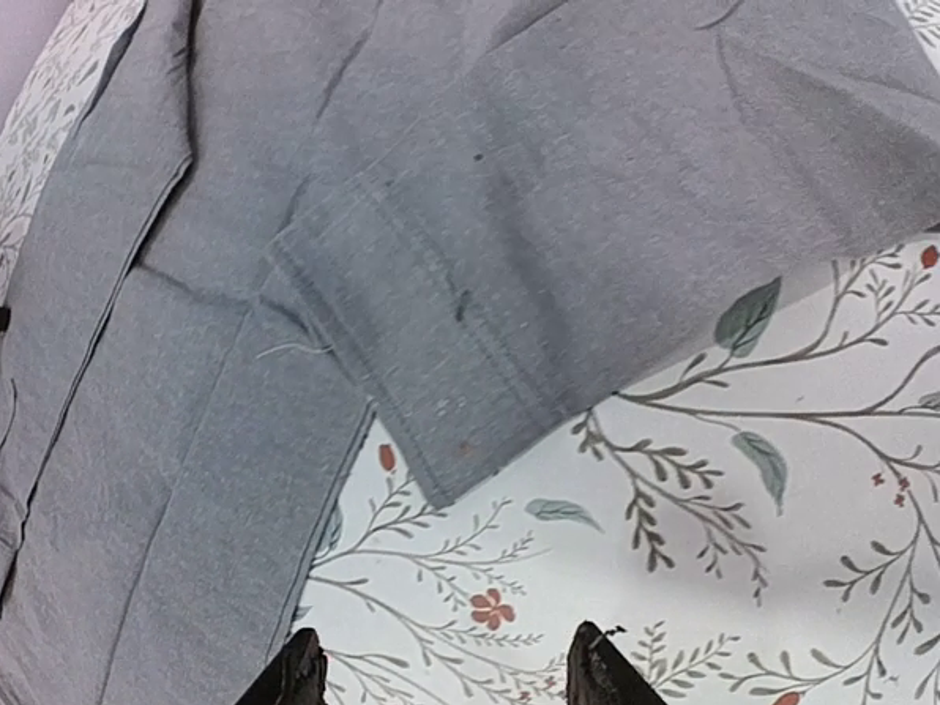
- How much does the wrist need to advance for the fingertips to be even with the grey cloth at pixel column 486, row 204? Tell me briefly.
- Roughly 130 mm.
- how far to strafe and how far to raise or lower to aim at the grey cloth
Answer in a sentence.
- The move is 16 mm to the right and 64 mm up.
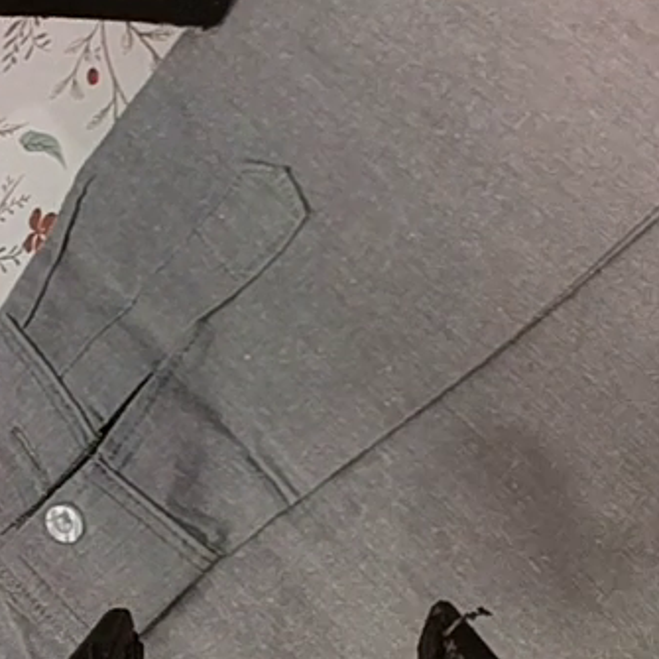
- How much does the wrist need to advance for the fingertips to be even with the grey cloth at pixel column 465, row 282? Tell me briefly.
- Roughly 93 mm.
- how far to strafe and how far to raise or lower to aim at the grey cloth at pixel column 465, row 282
Answer in a sentence.
- The move is 50 mm to the right and 17 mm up.
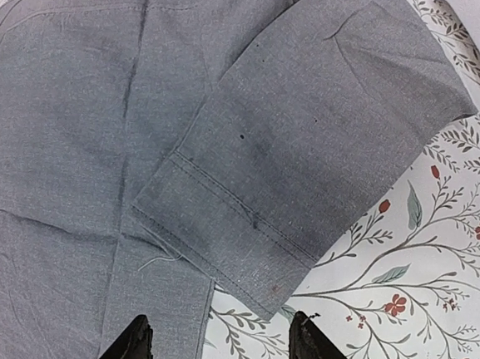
- How much does the wrist need to advance for the fingertips to be even with the grey cloth at pixel column 202, row 129? Tell me briefly.
- Roughly 129 mm.
- how far to strafe and how far to raise or lower to aim at the grey cloth at pixel column 202, row 129
Answer in a sentence.
- The move is 10 mm to the left and 38 mm up.
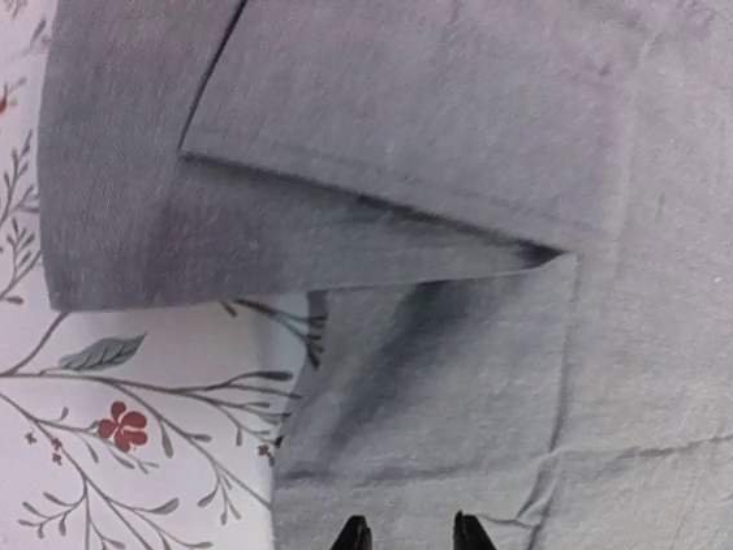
- How much does the wrist need to advance for the fingertips to be even with the grey cloth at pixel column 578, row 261? Tell me briefly.
- Roughly 77 mm.
- how far to strafe and how far to raise or lower to aim at the grey cloth
Answer in a sentence.
- The move is 58 mm to the right and 38 mm up.
